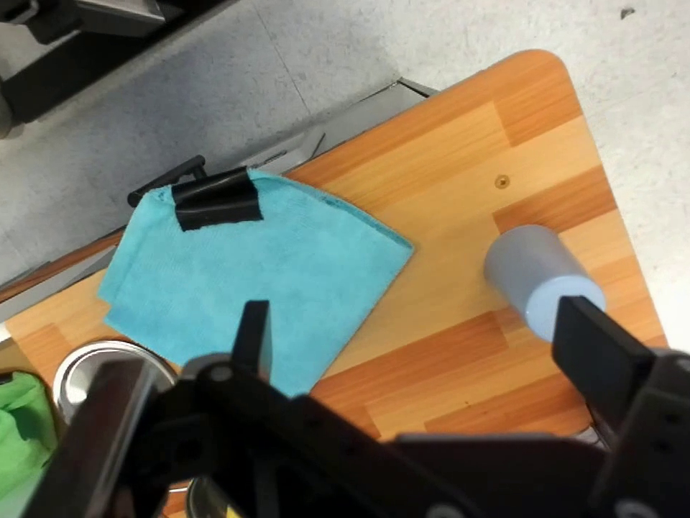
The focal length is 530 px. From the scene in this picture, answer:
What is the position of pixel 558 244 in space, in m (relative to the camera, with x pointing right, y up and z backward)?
(0.121, 0.008, -0.305)

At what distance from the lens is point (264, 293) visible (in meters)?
0.34

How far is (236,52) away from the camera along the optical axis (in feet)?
2.90

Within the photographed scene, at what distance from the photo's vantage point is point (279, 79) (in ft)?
2.95

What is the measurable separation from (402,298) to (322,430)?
0.26m

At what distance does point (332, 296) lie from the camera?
1.101 feet

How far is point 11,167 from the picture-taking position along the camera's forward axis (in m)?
0.96

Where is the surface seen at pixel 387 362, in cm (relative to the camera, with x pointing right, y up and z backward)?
(2.8, -7.1, -36.0)

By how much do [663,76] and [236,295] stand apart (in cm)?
84.0

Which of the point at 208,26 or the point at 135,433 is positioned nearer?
the point at 135,433

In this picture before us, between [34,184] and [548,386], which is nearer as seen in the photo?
[548,386]

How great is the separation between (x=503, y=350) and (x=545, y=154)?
128 millimetres

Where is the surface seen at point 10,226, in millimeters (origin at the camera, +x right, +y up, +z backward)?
(-650, 64, -1001)

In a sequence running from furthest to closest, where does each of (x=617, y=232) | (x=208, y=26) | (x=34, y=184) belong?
(x=34, y=184) → (x=208, y=26) → (x=617, y=232)

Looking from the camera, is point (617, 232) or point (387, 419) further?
point (387, 419)

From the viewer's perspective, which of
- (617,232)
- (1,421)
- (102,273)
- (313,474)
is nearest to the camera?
(313,474)

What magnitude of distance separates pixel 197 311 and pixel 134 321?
0.04 metres

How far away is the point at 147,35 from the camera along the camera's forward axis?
850mm

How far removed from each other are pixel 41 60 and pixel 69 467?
98.7 cm

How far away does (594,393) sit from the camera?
0.463 feet

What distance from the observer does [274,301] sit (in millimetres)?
339

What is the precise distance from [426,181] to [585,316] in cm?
18.8

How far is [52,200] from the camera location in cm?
98.0
